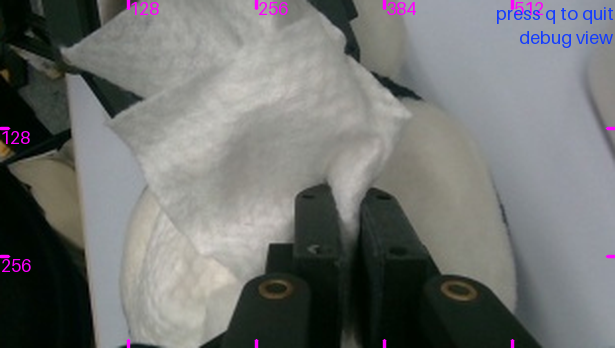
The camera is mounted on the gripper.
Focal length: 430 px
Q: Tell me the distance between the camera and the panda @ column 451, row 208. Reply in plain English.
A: Looks like 4.9 inches.
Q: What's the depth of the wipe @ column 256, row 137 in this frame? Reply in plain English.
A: Roughly 4.0 inches.
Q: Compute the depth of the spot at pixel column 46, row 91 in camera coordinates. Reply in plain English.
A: About 46.6 inches.
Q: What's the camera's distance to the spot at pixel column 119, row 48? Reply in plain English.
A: Its depth is about 3.9 inches.
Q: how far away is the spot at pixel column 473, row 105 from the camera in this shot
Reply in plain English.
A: Roughly 10.1 inches.
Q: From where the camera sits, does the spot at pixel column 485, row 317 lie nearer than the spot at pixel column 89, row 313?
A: yes
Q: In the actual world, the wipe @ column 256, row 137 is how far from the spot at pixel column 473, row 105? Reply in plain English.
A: They're about 7.6 inches apart.
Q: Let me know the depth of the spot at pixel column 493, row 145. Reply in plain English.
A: 9.7 inches or so.
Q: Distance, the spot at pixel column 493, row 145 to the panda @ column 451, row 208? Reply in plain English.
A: Around 5.4 inches, point to point.
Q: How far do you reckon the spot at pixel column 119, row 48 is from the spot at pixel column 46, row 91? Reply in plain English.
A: The distance is about 51.1 inches.
